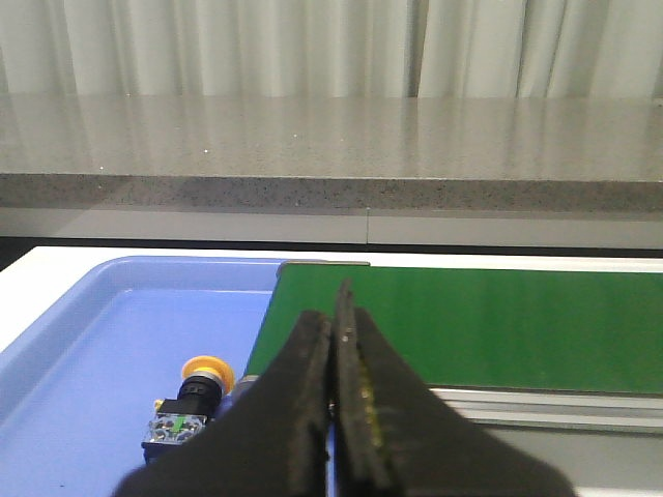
<question>If someone blew on the green conveyor belt at 549,330 from the side facing the middle of the photo, which way would it drift in the image, right or left?</question>
<answer>right</answer>
<question>Ignoring the half of the frame that the part of the shallow blue plastic tray at 84,375 is in, which half remains to look at, right or left?</question>
<answer>right</answer>
